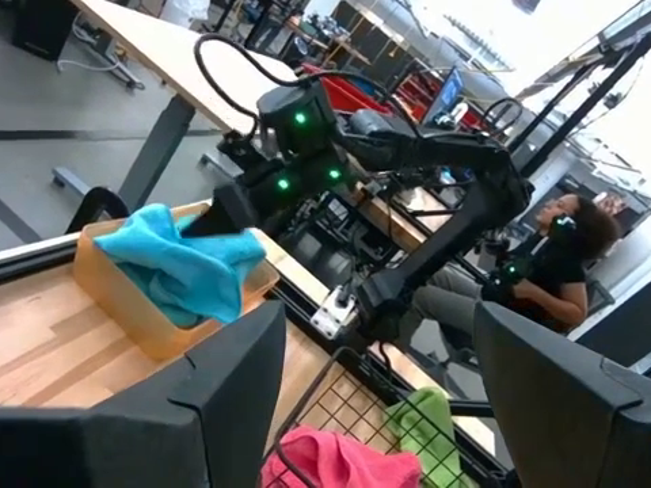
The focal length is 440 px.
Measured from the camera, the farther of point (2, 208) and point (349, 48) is point (349, 48).
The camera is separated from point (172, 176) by 2.6 m.
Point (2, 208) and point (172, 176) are 1.0 m apart.
